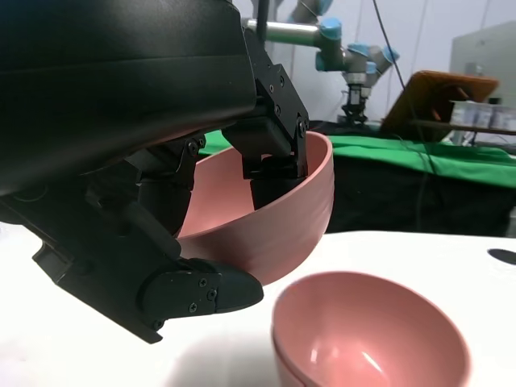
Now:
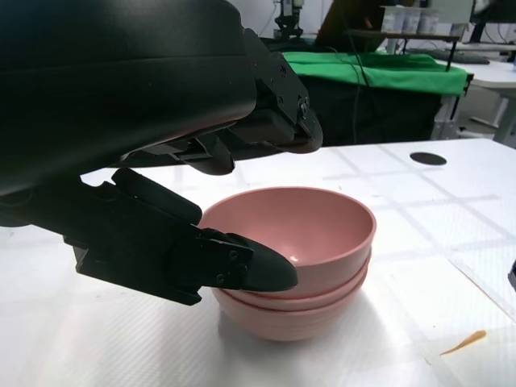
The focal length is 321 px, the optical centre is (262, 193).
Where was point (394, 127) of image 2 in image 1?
[463, 219]
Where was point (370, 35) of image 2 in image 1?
[439, 127]
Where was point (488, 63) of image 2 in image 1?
out of view
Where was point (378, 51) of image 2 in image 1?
[444, 141]
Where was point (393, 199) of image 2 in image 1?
[470, 299]
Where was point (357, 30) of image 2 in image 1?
[425, 121]
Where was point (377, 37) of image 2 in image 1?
[446, 129]
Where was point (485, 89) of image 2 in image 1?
out of view
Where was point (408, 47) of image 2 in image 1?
[476, 140]
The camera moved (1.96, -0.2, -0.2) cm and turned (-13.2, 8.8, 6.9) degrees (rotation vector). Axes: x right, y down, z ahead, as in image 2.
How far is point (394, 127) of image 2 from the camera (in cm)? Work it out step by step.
In image 1: (463, 219)
Lens distortion: small
Corrected for the turn = (463, 219) rotated by (13.2, -8.8, -6.9) degrees = (400, 125)
Shift in x = 400 - 394 = 6 px, too small to triangulate
Estimated depth: about 94.1 cm
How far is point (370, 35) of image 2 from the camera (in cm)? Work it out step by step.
In image 1: (439, 127)
Lens distortion: small
Corrected for the turn = (439, 127) rotated by (13.2, -8.8, -6.9) degrees = (377, 34)
Shift in x = 377 - 370 = 7 px, too small to triangulate
Estimated depth: about 90.7 cm
